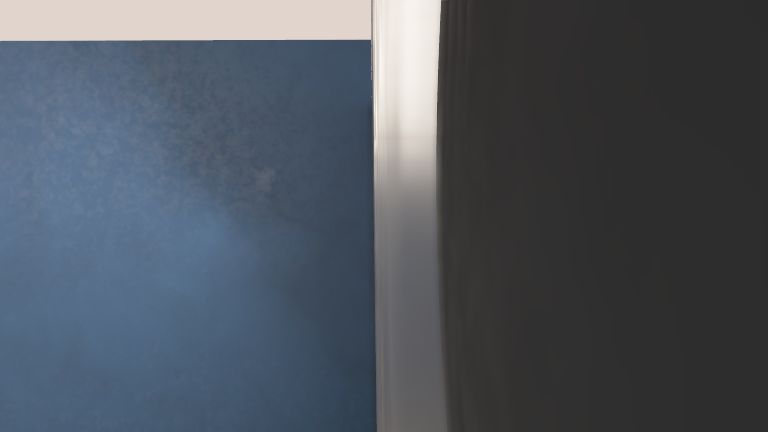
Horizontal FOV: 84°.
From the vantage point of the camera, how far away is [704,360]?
10.7 cm

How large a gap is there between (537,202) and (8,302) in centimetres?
344.9

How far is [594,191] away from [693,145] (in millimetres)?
50

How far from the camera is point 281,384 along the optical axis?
2665 mm

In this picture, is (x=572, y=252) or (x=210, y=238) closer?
(x=572, y=252)

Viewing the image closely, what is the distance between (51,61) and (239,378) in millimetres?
2305

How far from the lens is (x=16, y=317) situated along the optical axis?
262.8cm

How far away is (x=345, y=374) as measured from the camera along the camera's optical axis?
2676 millimetres

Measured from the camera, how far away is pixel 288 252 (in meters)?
2.675

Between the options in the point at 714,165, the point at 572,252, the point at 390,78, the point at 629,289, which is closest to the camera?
the point at 390,78

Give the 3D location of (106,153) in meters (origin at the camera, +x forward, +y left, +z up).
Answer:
(2.653, 1.736, 0.391)

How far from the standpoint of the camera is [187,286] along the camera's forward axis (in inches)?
104.60

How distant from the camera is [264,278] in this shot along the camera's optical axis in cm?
267.0

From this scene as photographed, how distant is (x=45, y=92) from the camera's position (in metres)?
2.648

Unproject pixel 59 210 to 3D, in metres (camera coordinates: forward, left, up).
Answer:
(2.642, 2.021, 0.034)

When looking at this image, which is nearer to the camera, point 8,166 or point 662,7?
point 662,7

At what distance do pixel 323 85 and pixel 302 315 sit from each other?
1461 millimetres

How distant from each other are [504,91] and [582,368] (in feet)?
0.551

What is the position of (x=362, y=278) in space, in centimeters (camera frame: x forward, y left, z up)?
(268.5, 13.6, -39.6)

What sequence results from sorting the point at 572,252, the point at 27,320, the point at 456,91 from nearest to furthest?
the point at 572,252 < the point at 456,91 < the point at 27,320

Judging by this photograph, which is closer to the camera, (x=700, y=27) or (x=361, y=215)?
(x=700, y=27)

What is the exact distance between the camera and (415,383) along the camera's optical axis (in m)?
0.031

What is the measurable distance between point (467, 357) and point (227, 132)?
102.75 inches
